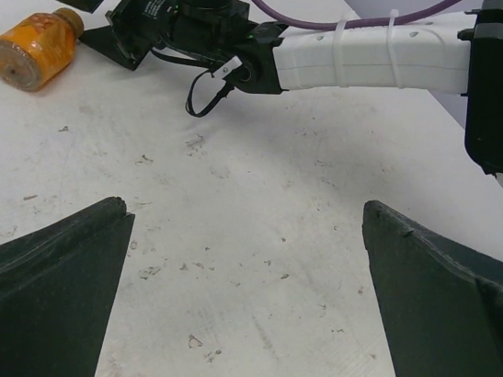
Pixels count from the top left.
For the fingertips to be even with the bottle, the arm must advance 275 millimetres.
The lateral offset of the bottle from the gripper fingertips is 238 millimetres to the left.
